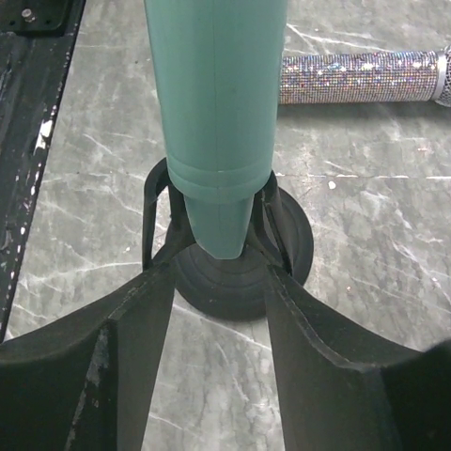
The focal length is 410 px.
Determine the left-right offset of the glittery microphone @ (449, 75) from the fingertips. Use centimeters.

right by 17.5cm

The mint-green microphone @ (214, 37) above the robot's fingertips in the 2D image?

yes

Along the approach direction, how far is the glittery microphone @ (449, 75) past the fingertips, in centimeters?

20.7cm

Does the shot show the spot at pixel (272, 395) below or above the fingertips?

below

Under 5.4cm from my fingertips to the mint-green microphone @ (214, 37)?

no

